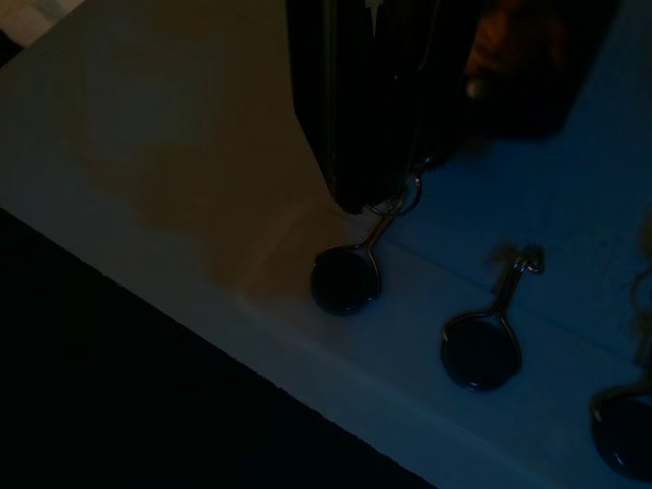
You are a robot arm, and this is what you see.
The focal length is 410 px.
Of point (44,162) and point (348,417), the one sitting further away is point (44,162).
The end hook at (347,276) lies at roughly 11.7 centimeters from the camera.
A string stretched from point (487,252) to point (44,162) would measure 14.8 centimeters.
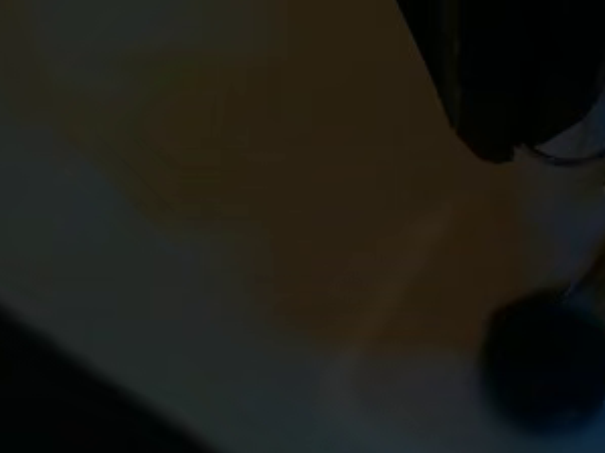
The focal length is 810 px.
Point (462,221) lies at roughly 12.2 centimeters from the camera.
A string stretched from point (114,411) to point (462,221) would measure 5.9 centimeters.
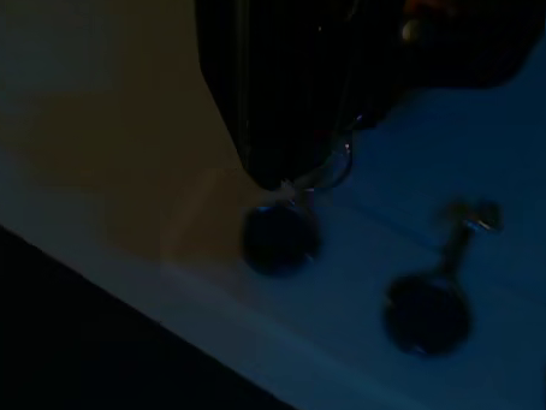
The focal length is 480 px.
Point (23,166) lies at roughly 13.3 centimeters from the camera.
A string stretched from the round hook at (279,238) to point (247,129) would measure 5.1 centimeters.
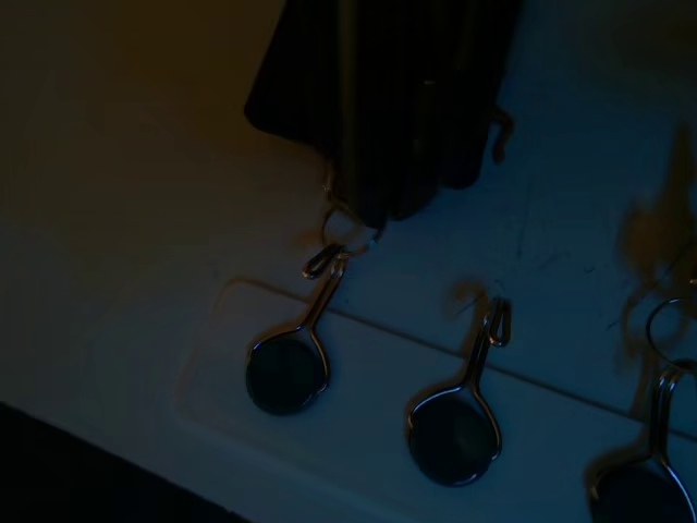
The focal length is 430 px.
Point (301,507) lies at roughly 10.0 centimeters from the camera.
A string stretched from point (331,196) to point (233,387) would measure 5.7 centimeters.
